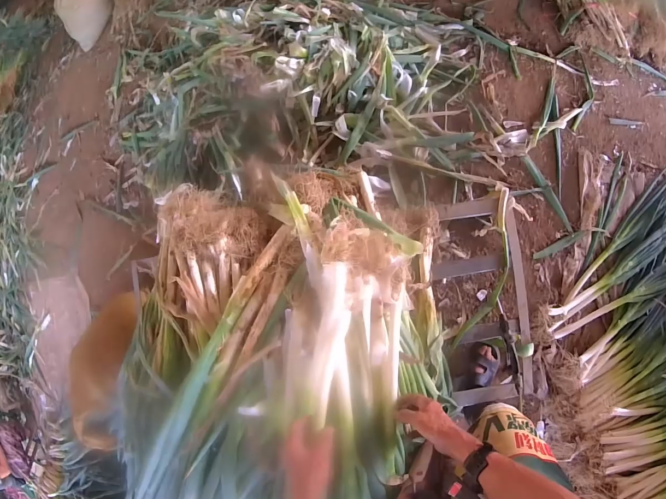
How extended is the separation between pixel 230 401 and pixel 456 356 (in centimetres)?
76.9

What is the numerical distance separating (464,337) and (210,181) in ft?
3.275

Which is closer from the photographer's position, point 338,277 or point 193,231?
point 338,277

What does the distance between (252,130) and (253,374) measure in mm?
836

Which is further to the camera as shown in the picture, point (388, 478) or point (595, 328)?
point (595, 328)

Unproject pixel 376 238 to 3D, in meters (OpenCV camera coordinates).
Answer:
(0.079, -0.020, 0.614)

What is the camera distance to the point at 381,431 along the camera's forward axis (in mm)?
541

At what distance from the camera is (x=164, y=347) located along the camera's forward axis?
62.7 cm

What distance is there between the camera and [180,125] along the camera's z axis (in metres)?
1.104

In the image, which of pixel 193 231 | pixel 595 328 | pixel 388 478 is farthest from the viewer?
pixel 595 328

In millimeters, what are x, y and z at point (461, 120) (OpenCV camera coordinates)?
(452, -465, 1077)

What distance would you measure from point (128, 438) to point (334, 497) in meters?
0.509

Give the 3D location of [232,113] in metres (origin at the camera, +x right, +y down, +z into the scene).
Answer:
(-0.357, -0.480, 1.083)

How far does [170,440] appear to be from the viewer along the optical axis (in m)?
0.541

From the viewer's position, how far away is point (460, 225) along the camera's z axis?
3.437 feet

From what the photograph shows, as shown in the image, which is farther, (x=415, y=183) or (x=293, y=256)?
(x=415, y=183)

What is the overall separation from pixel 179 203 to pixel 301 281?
341 mm

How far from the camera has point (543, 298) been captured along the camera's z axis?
0.981 meters

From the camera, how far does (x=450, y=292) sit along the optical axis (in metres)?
1.055

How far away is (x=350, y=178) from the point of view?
76.6 centimetres

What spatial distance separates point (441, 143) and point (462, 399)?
2.645 ft

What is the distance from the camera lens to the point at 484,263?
832 mm

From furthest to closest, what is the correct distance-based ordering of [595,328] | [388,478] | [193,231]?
1. [595,328]
2. [193,231]
3. [388,478]
